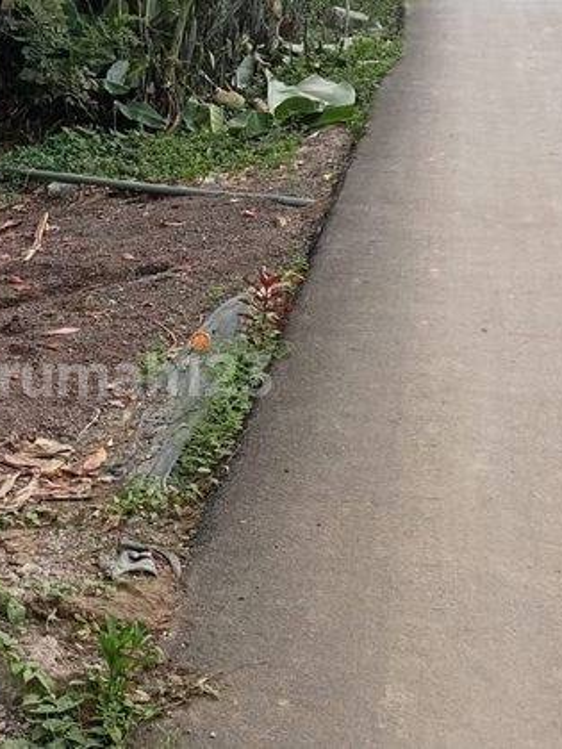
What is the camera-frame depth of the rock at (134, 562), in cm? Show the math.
Edges: (102, 566), (157, 561)
Physical size parallel to the image plane ≈ 17.1 cm
Size in pixels = √((157 − 102)² + (566 − 561)²) = 55 px
Focal length ≈ 1250 px
Depth = focal length × physical size ÷ size in pixels = 1250 × 17.1 ÷ 55 = 388.6 cm
